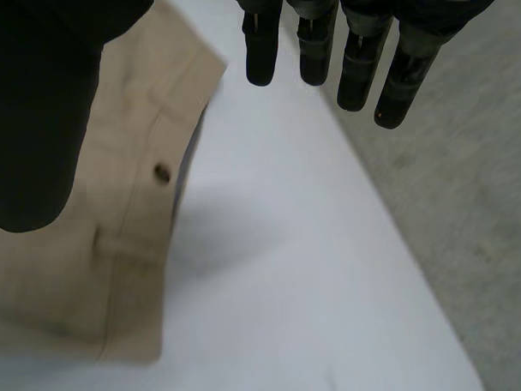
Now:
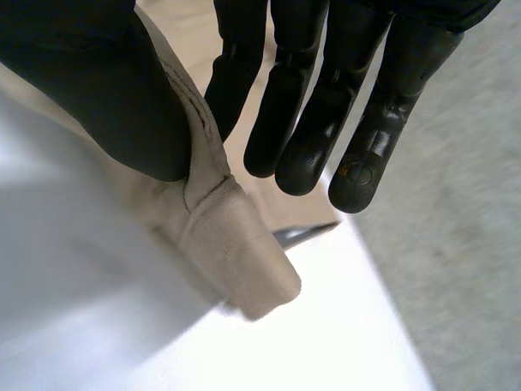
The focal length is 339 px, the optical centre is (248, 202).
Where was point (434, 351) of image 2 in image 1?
[482, 346]
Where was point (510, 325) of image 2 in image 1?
out of view
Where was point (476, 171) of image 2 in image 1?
[513, 169]
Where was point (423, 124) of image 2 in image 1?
[457, 128]
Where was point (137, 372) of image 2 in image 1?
[192, 321]
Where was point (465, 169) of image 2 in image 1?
[502, 168]
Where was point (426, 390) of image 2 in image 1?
[472, 383]
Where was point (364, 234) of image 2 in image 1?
[405, 233]
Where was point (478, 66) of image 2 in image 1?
[509, 68]
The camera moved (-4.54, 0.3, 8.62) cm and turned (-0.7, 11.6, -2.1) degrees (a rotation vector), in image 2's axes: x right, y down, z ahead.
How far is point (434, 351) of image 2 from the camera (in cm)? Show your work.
In image 1: (482, 346)
Lens distortion: small
Corrected for the turn = (482, 346) rotated by (0.7, -11.6, 2.1) degrees = (387, 333)
Disparity in x = 387 − 434 = -47 px
Pixels from centre = 387 − 248 = 139 px
Depth = (focal length × move right − pixels from centre × move ahead) / disparity = (339 × (-4.54) − 139 × 8.62) / (-47) = (-1539.06 − 1198.18) / (-47) = -2737.24 / (-47) = 58.2 cm
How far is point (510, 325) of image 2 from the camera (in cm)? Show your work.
In image 1: out of view, so can't triangulate
Depth by eye ≈ 52.3 cm
